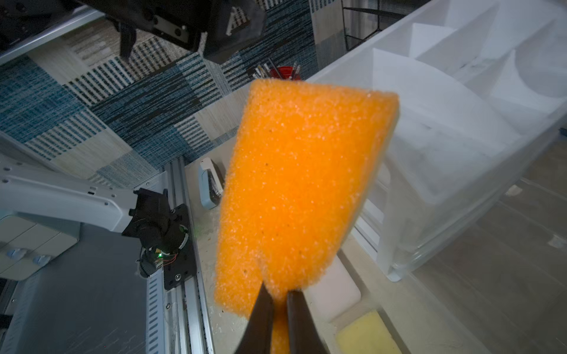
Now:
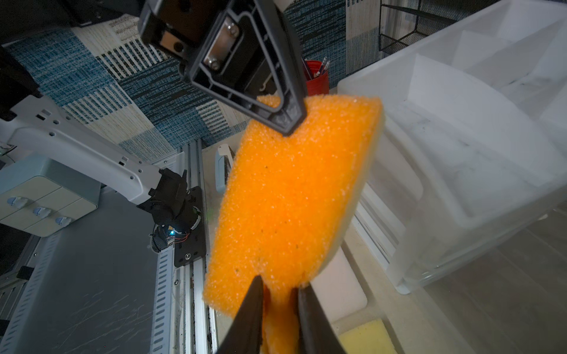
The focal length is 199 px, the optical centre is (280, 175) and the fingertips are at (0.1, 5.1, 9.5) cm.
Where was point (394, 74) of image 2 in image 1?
[356, 69]
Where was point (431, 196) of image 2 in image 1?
[398, 180]
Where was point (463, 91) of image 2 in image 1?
[417, 77]
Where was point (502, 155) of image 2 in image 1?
[459, 133]
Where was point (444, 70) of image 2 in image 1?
[399, 60]
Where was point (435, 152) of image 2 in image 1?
[402, 137]
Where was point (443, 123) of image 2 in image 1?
[407, 109]
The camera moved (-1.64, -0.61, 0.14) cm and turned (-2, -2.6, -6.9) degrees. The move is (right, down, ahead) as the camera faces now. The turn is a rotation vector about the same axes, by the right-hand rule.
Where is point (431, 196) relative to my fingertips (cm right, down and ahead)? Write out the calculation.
Match in image 1: (398, 180)
Lens distortion: small
With the camera's turn undone = (398, 180) rotated by (2, 2.6, 6.9) degrees = (409, 188)
Shift in x = 409 − 431 = -22 px
Pixels from centre = 409 − 280 = 129 px
Depth = (focal length × move right − pixels from centre × move ahead) ÷ shift = (199 × (-1.64) − 129 × 0.14) ÷ (-22) = (-326.36 − 18.06) ÷ (-22) = -344.42 ÷ (-22) = 15.7 cm
Right of the camera ≈ 11.9 cm
Down from the camera ≈ 1.5 cm
From the fingertips = (right, down, depth) − fingertips = (11.9, 1.5, 15.7) − (0.1, 5.1, 9.5) = (11.8, -3.6, 6.2) cm
If I closed now, would that point be between the fingertips? no
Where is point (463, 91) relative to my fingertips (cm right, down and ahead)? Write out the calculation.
Match in image 1: (417, 77)
Lens distortion: small
With the camera's turn undone = (417, 77) rotated by (2, 2.6, 6.9) degrees = (445, 83)
Shift in x = 445 − 463 = -18 px
Pixels from centre = 445 − 280 = 165 px
Depth = (focal length × move right − pixels from centre × move ahead) ÷ shift = (199 × (-1.64) − 165 × 0.14) ÷ (-18) = (-326.36 − 23.1) ÷ (-18) = -349.46 ÷ (-18) = 19.4 cm
Right of the camera ≈ 17.9 cm
Down from the camera ≈ -7.6 cm
From the fingertips = (right, down, depth) − fingertips = (17.9, -7.6, 19.4) − (0.1, 5.1, 9.5) = (17.8, -12.7, 9.9) cm
If I closed now, would that point be between the fingertips? no
